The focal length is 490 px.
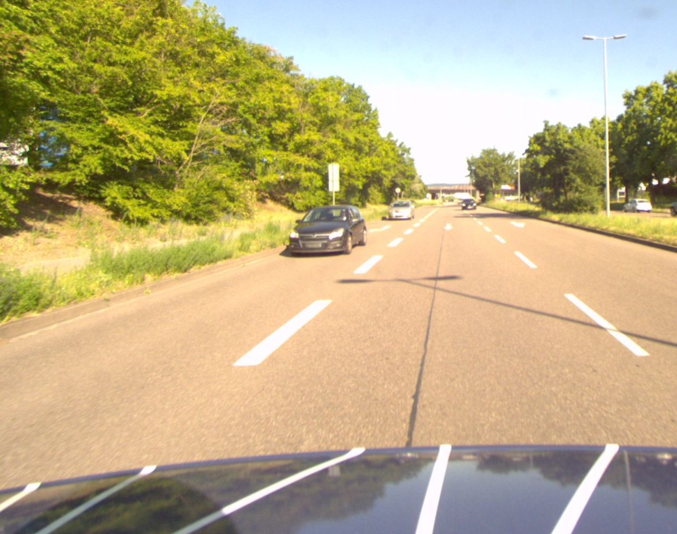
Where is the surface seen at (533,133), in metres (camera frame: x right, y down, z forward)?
(15.39, -10.37, 35.68)

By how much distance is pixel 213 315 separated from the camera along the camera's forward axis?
8.34 metres

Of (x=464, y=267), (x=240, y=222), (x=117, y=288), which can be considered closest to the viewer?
(x=117, y=288)

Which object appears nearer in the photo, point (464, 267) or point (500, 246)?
point (464, 267)

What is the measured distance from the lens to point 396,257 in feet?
46.2

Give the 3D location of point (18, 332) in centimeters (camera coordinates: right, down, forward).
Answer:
(-385, 75, 742)

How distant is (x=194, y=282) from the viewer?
11.5 metres

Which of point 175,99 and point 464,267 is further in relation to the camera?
point 175,99

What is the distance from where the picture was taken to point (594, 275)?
9137mm

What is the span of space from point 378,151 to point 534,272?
4281cm

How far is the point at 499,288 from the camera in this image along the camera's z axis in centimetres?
851

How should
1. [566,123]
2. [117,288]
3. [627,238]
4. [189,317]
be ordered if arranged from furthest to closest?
1. [566,123]
2. [627,238]
3. [117,288]
4. [189,317]

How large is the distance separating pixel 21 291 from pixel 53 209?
1142cm

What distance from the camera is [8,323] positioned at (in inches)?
294

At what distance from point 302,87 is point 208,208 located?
2364 centimetres

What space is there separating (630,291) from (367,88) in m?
47.6

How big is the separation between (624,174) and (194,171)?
6294cm

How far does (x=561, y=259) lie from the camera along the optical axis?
11.4m

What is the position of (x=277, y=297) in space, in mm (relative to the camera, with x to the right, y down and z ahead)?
(-964, 507, 9374)

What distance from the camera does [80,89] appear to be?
751 inches

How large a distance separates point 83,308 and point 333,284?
13.5 feet

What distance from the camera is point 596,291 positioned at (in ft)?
25.2

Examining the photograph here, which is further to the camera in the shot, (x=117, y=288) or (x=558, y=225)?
(x=558, y=225)
